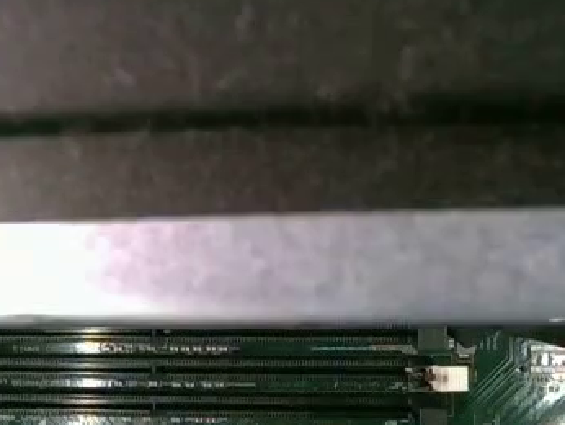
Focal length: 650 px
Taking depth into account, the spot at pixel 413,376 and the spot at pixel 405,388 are 0.2 inches apart.
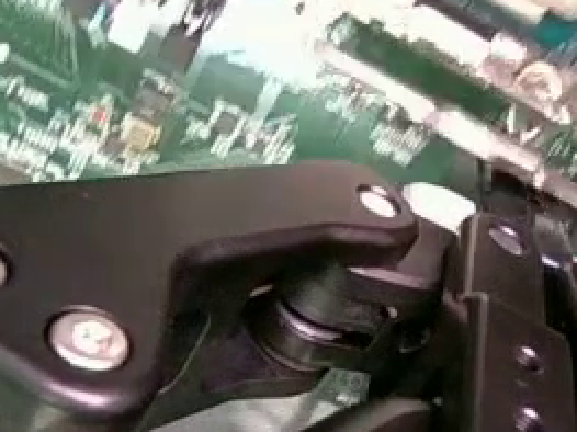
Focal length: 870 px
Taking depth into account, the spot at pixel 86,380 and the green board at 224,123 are 5.3 inches apart.
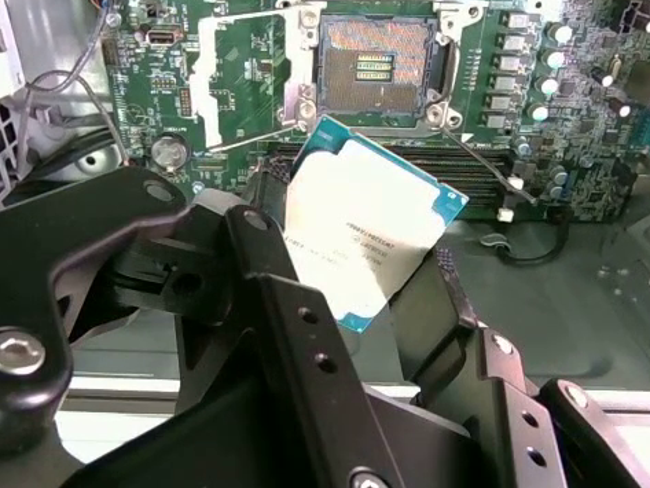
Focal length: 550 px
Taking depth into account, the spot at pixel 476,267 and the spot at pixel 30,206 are 10.3 inches apart.
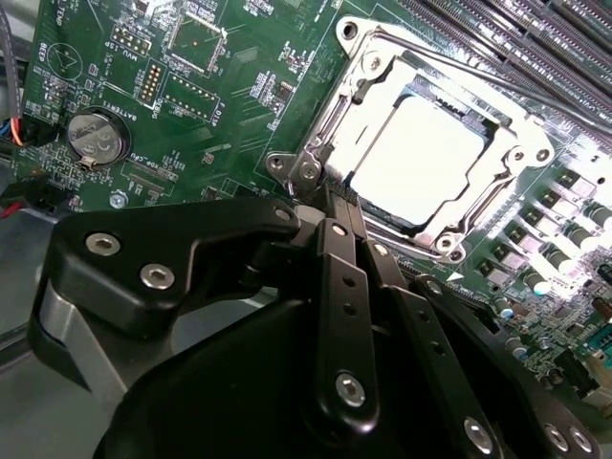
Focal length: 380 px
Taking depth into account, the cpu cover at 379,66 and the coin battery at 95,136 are 4.3 inches apart.
